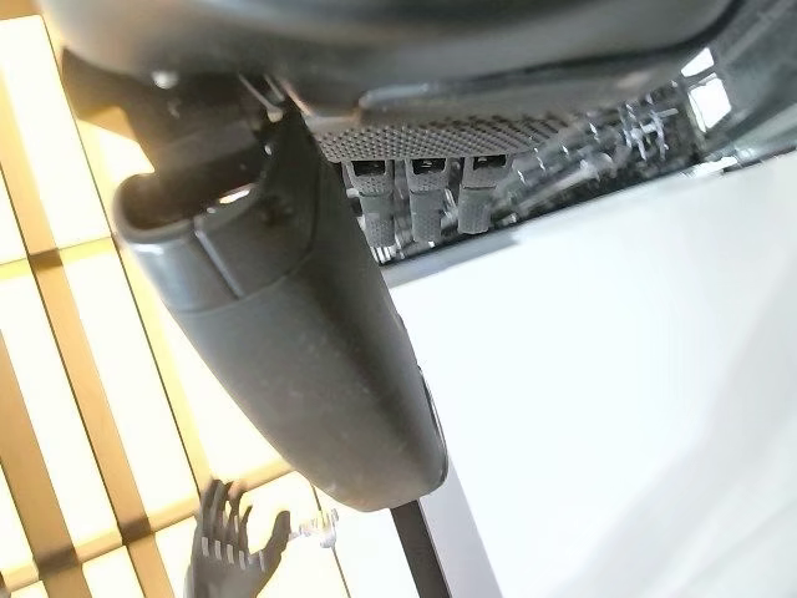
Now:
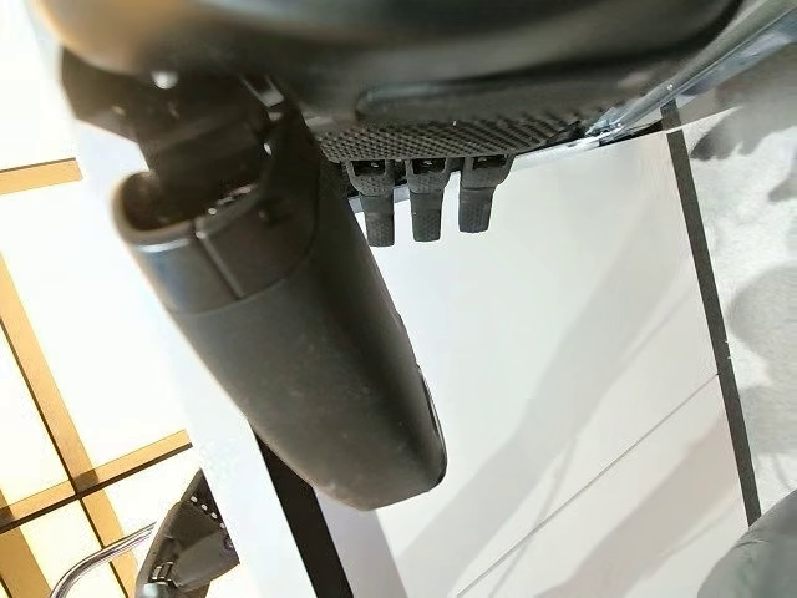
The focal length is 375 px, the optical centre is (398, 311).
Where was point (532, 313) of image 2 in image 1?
[649, 354]
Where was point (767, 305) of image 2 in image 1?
out of view
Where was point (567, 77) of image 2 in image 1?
on the gripper
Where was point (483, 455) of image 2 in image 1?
[601, 510]
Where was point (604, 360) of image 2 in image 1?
[737, 405]
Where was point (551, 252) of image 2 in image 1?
[666, 286]
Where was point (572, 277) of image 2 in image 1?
[693, 312]
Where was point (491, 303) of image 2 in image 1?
[601, 345]
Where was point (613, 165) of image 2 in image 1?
[733, 184]
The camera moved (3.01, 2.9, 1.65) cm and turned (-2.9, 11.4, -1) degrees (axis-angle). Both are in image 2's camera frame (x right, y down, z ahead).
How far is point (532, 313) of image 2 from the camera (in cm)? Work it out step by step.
Match in image 1: (649, 354)
Lens distortion: small
With the camera's turn undone = (649, 354) rotated by (2.9, -11.4, 1) degrees = (551, 335)
Shift in y = 335 - 313 = 22 px
Pixels from centre = 335 - 311 = 24 px
Depth = (focal length * move down - pixels from centre * move ahead) / shift = (375 * 2.9 - 24 * 1.65) / 22 = (1087.5 - 39.6) / 22 = 1047.9 / 22 = 47.6 cm
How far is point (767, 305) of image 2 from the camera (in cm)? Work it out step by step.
Match in image 1: out of view, so can't triangulate
Depth ≈ 63.0 cm
